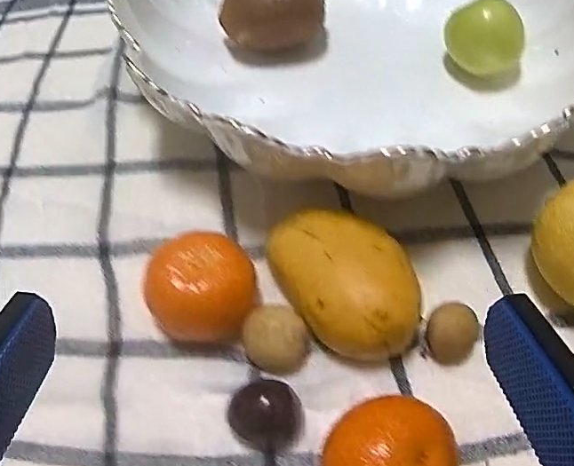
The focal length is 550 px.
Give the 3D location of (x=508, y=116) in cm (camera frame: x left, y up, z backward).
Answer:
(-12.4, 6.1, -28.1)

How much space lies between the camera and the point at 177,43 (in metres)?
0.30

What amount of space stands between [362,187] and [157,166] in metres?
0.12

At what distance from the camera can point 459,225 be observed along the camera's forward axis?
10.11 inches

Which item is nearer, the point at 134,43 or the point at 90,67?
the point at 134,43

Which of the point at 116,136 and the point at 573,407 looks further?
the point at 116,136

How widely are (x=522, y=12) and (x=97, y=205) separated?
284 mm

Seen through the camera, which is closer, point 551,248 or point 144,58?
point 551,248

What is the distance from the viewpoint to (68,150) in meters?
0.29

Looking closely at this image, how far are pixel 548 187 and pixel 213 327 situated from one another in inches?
7.34

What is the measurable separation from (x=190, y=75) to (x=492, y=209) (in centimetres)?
17.8

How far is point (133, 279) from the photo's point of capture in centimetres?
24.1

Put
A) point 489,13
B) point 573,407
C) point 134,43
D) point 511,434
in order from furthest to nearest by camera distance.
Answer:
1. point 489,13
2. point 134,43
3. point 511,434
4. point 573,407

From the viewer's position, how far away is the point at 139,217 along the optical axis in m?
0.26

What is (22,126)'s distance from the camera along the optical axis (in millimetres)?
298

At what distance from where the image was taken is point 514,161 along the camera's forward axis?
216 mm

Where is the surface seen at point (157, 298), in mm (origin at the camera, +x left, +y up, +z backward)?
(49, -26, -206)

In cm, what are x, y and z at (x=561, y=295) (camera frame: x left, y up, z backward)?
(-11.7, -3.0, -21.4)

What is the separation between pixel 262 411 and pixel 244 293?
0.157 feet

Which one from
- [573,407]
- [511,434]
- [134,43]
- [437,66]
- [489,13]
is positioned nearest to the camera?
[573,407]

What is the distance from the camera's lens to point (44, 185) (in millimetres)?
272

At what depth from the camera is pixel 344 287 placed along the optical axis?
20.1cm

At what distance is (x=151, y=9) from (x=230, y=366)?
0.20 meters
